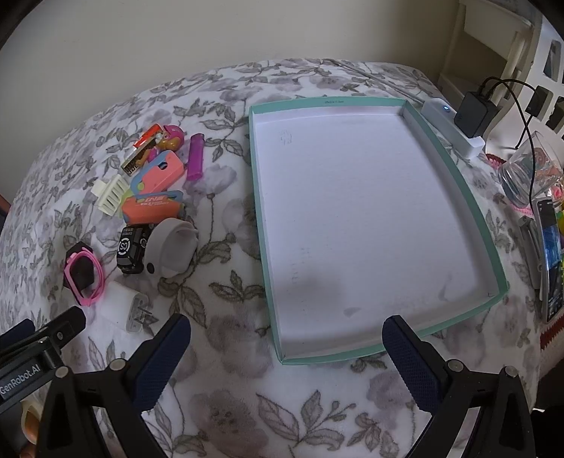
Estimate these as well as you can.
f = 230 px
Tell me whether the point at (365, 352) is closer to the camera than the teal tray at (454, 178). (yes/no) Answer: yes
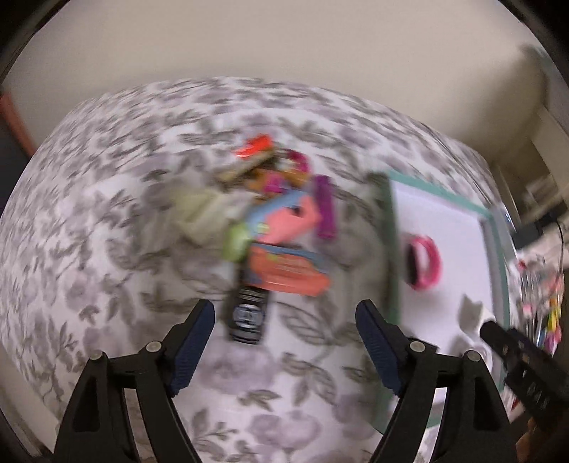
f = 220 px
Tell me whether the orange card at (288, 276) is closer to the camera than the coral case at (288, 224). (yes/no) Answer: yes
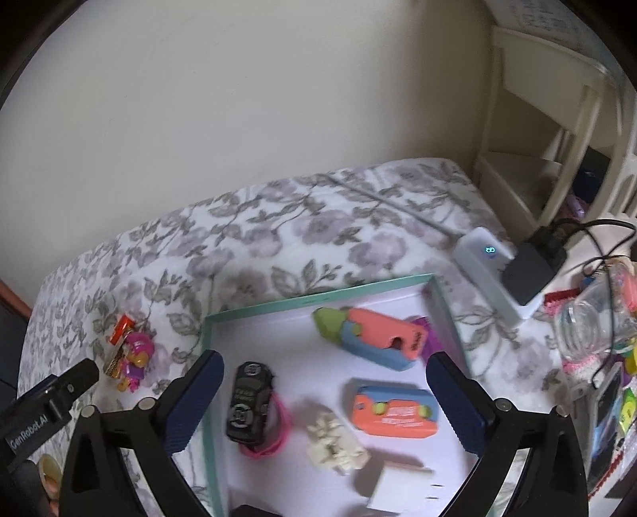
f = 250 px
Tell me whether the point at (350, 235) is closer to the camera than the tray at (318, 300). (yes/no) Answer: no
